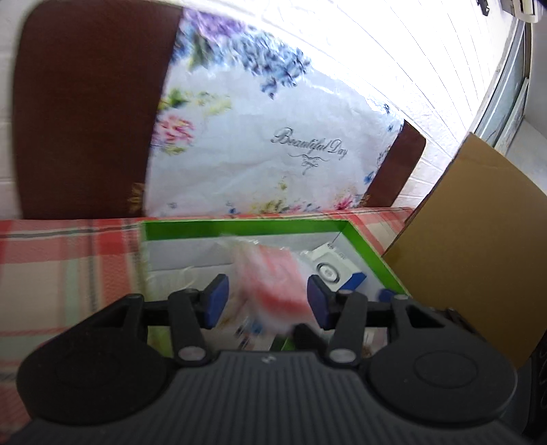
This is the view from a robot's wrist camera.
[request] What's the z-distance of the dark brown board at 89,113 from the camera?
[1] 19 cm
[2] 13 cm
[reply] [1] 19 cm
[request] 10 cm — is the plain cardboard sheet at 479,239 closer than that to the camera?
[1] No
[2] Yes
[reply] [1] No
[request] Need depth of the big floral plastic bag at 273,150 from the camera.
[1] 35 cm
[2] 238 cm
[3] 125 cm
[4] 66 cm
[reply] [1] 35 cm
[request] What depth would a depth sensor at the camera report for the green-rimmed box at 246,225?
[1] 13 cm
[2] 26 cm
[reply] [2] 26 cm
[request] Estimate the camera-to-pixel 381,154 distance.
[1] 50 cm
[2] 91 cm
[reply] [1] 50 cm
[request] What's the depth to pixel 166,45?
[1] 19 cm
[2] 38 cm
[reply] [1] 19 cm
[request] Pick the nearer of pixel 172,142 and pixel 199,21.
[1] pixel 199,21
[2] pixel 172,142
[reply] [1] pixel 199,21
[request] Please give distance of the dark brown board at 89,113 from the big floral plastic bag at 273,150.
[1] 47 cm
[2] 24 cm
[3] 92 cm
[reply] [2] 24 cm
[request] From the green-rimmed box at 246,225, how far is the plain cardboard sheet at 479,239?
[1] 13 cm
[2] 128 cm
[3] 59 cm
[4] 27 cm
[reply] [4] 27 cm
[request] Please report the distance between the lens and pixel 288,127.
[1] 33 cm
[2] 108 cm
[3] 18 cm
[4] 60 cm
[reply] [1] 33 cm
